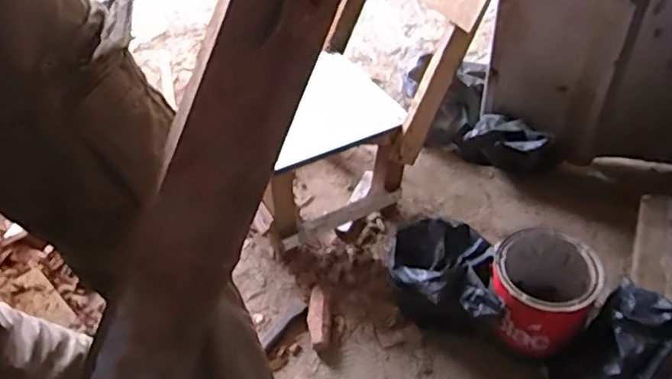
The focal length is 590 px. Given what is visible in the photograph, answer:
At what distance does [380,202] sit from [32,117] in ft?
2.56

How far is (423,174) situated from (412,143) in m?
0.20

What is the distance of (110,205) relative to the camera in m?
0.43

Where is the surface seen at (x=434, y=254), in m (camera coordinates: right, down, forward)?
(0.160, 0.104, 0.958)

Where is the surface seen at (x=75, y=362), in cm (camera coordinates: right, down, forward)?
(-26.8, 17.8, 61.1)

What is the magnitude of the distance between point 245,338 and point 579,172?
873 millimetres

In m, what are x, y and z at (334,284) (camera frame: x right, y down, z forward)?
(-0.003, 0.167, 1.042)

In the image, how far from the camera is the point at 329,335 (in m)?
0.99

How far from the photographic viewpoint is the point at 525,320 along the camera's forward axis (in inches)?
33.49

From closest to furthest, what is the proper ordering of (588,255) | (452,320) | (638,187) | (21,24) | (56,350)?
(21,24)
(56,350)
(588,255)
(452,320)
(638,187)

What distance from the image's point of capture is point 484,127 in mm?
1171

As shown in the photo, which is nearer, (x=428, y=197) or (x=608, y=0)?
(x=608, y=0)

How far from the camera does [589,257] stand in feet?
2.90

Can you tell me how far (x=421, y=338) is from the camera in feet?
3.15

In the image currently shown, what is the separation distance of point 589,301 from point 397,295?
307 mm

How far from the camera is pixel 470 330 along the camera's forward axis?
0.97 metres

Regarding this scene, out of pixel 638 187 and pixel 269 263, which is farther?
pixel 638 187

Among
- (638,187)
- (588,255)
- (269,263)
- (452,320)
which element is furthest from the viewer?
(638,187)

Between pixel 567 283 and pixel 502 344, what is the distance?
0.14m

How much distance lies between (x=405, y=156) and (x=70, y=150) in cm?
70.0

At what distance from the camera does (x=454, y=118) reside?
50.70 inches

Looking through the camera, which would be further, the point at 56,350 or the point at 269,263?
the point at 269,263

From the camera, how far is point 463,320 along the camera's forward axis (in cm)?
97.6
